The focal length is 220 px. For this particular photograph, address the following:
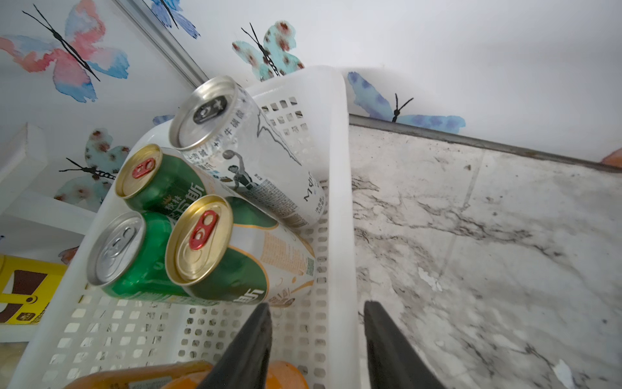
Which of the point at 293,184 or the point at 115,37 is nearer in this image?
the point at 293,184

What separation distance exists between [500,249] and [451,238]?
0.033m

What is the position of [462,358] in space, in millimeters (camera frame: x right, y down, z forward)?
(106, 109, 154)

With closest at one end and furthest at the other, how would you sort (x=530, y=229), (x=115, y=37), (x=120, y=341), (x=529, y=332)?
(x=529, y=332) < (x=530, y=229) < (x=120, y=341) < (x=115, y=37)

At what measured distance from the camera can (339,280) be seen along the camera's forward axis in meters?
0.109

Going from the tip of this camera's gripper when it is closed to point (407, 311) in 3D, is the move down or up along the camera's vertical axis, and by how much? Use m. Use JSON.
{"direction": "down", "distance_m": 0.039}

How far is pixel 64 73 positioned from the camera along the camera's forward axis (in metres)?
0.356

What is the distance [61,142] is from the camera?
0.385m

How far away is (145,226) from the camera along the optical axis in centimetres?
16.1

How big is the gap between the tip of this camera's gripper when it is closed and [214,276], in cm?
6.4

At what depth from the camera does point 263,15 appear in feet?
0.870

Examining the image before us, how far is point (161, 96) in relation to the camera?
0.461 metres

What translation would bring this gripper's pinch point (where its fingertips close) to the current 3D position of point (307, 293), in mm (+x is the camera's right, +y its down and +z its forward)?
(-5, 38, 110)

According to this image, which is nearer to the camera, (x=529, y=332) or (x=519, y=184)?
(x=529, y=332)

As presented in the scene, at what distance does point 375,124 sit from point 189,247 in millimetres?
238

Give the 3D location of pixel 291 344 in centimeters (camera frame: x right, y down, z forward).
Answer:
(-2.0, 12.9, 19.9)

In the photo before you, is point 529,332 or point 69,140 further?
point 69,140

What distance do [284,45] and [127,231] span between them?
26.1 centimetres

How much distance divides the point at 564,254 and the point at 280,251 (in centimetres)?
20.5

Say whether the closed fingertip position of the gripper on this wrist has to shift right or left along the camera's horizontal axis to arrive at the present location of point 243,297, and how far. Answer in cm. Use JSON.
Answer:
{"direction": "left", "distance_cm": 4.5}

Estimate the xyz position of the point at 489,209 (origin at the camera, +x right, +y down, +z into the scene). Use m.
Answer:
(0.152, 0.013, 0.187)

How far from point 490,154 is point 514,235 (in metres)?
0.075

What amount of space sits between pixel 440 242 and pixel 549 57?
144 millimetres

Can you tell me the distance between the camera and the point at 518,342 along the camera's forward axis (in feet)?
0.482

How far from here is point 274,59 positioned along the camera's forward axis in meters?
0.314

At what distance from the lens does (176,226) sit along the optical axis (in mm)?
146

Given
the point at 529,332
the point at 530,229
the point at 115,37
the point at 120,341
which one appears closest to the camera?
the point at 529,332
